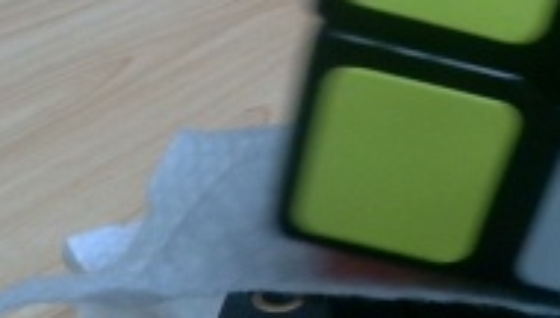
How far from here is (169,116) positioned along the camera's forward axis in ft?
0.81

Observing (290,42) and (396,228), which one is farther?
(290,42)

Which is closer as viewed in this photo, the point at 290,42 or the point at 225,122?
the point at 225,122

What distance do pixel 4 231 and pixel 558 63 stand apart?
19.8 cm

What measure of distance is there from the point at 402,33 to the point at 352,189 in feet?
0.04

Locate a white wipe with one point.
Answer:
(196,222)

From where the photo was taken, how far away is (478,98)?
0.129 ft

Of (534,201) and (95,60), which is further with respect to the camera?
(95,60)

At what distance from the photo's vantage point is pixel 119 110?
9.79 inches

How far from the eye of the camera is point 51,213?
0.21 m

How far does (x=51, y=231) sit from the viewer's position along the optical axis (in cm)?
20.5

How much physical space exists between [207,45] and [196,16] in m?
0.03

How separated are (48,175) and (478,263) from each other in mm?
202

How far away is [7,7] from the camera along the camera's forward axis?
0.30 metres

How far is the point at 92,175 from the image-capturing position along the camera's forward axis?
0.731 feet

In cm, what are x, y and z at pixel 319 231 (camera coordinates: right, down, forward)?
(0.3, 0.5, 4.5)

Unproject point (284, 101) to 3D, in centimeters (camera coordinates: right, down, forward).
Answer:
(0.2, -2.2, 25.2)

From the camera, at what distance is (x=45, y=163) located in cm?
22.7
